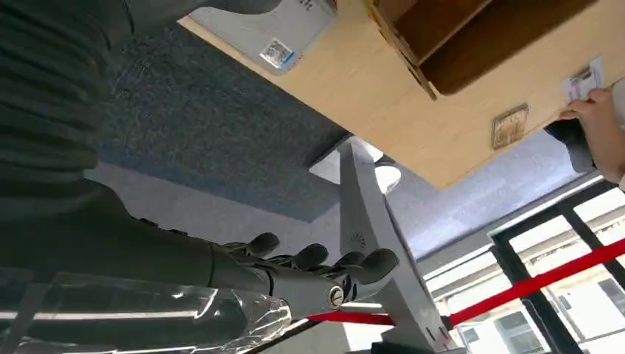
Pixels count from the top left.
depth of the point at x=281, y=225
(Unit: metres) -> 2.12 m.
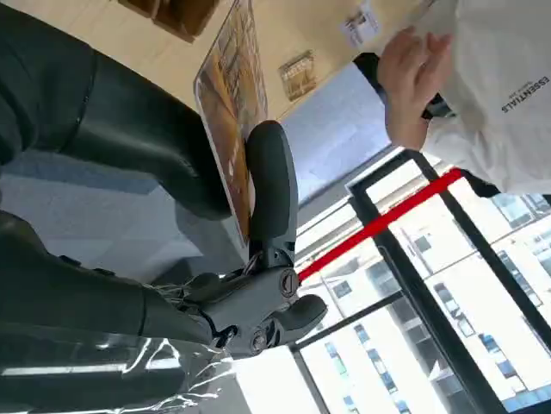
depth of the point at x=360, y=143
(Unit: metres) -> 3.11 m.
